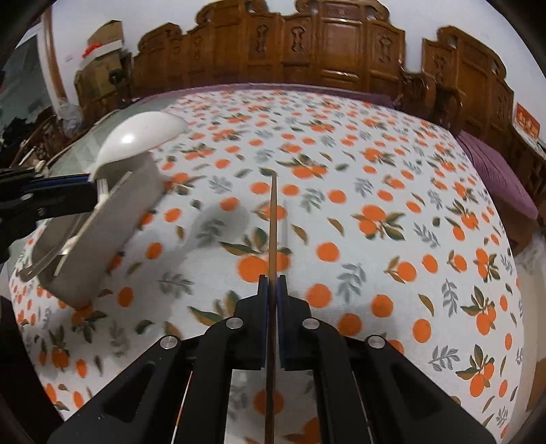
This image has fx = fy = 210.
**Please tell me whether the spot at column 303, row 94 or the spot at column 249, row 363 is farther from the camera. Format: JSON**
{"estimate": "spot at column 303, row 94"}

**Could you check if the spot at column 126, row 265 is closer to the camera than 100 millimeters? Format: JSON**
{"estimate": false}

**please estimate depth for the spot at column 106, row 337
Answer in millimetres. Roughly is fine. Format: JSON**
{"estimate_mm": 132}

